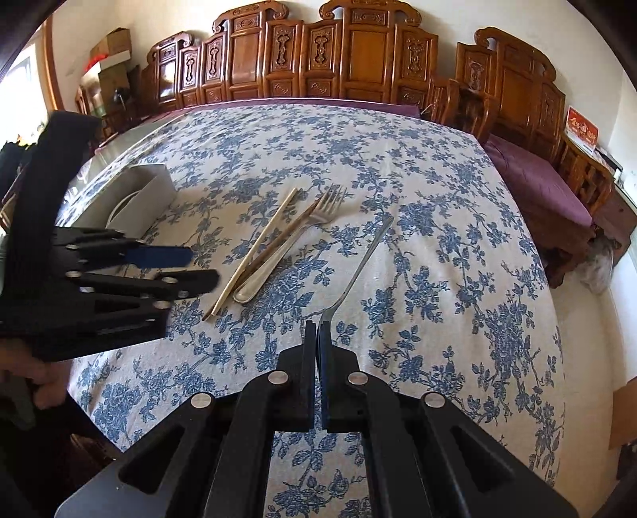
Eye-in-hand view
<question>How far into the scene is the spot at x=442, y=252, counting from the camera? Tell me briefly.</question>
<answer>From the viewpoint of this photo, the spot at x=442, y=252 is 242 mm away.</answer>
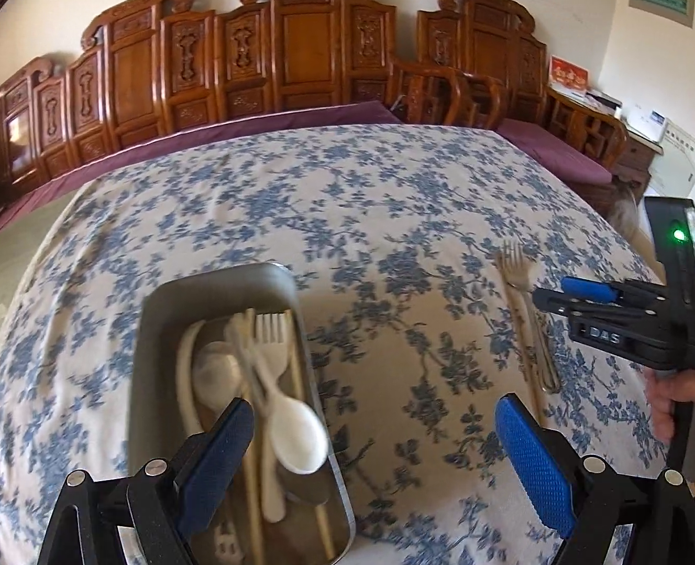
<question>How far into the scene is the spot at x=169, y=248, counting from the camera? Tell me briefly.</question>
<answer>From the viewpoint of this photo, the spot at x=169, y=248 is 343 mm away.</answer>
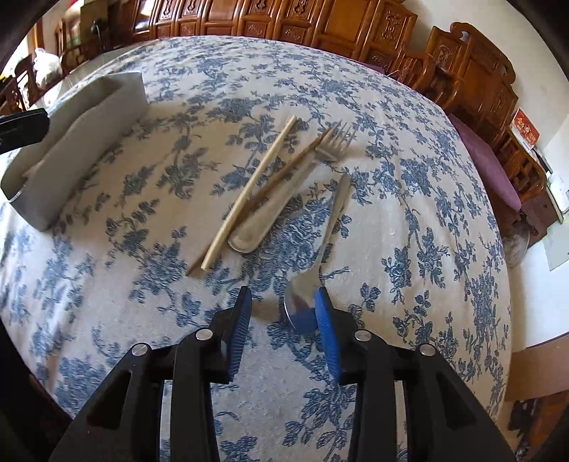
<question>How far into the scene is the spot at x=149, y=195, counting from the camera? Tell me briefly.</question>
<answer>From the viewpoint of this photo, the spot at x=149, y=195 is 150 mm away.</answer>
